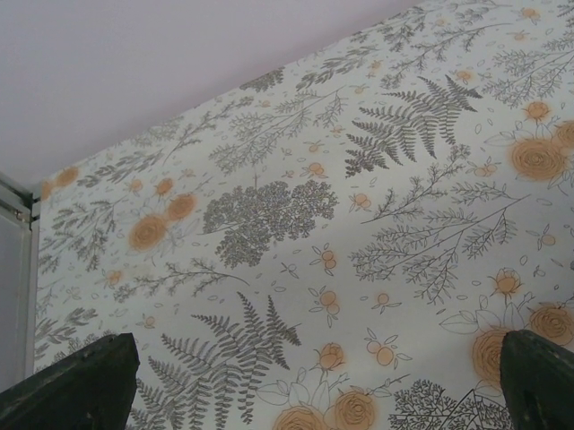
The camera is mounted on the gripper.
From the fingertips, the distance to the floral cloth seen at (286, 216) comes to 0.264 meters.
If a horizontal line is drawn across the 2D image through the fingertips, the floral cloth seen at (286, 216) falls above it.
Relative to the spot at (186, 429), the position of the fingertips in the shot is higher.
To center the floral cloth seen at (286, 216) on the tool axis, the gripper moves 0.026 meters to the left and 0.081 meters down.
